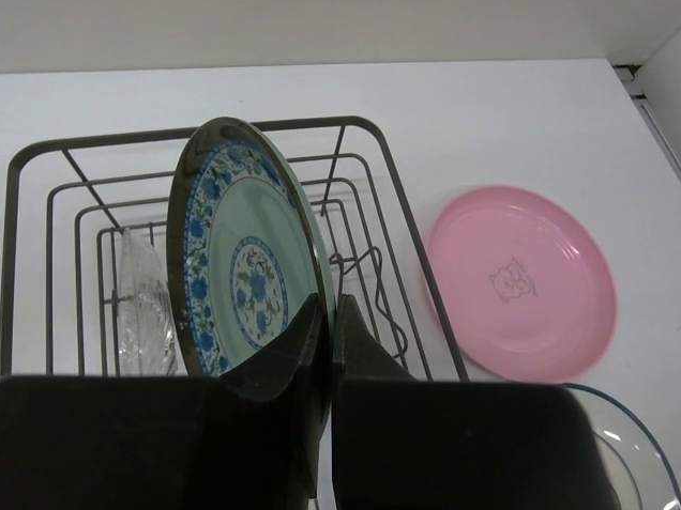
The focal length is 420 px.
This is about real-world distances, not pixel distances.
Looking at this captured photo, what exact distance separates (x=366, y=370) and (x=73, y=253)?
0.360m

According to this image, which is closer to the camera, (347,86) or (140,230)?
(140,230)

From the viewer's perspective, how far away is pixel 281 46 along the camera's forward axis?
0.452 meters

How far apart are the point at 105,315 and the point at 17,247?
97 mm

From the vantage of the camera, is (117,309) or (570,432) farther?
(117,309)

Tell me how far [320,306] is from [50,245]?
0.251 meters

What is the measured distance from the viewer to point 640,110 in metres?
0.585

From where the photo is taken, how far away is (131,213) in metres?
0.380

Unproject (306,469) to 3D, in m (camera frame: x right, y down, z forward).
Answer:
(-0.006, 0.036, 0.070)

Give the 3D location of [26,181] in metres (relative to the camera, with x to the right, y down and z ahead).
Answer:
(-0.279, -0.066, 0.375)

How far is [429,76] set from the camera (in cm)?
51.0

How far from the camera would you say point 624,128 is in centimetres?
53.7

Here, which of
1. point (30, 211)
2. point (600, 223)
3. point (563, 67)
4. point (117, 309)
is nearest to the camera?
point (117, 309)

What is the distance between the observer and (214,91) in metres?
0.447

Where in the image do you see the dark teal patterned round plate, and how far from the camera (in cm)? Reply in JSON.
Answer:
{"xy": [248, 255], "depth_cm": 19.2}

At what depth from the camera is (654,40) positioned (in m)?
0.573

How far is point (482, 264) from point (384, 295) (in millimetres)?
116

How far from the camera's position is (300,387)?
0.073 m
